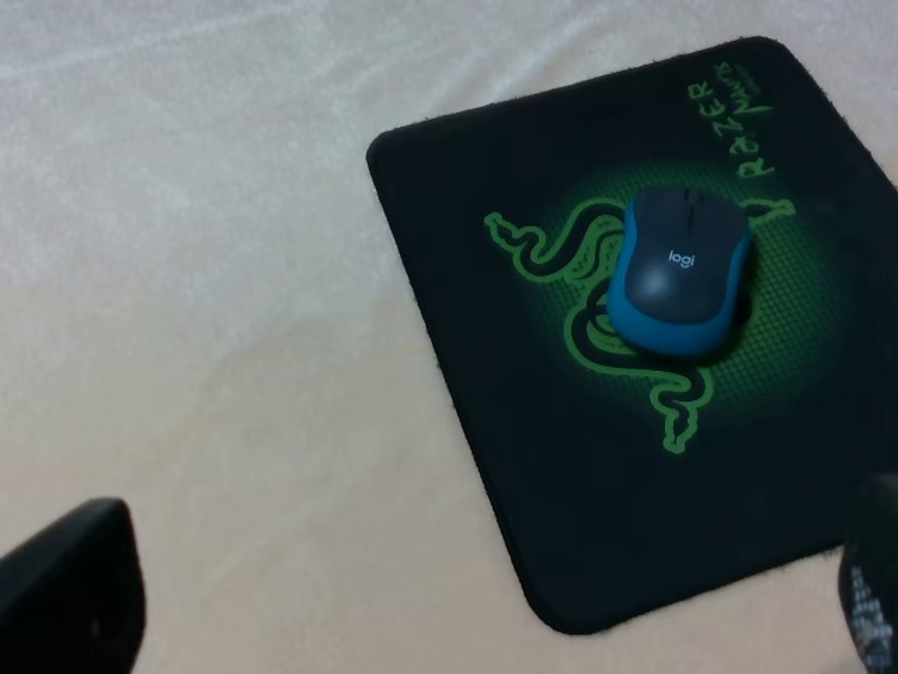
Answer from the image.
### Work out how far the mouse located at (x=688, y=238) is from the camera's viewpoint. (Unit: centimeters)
37.7 cm

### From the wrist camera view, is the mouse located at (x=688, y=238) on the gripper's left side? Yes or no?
no

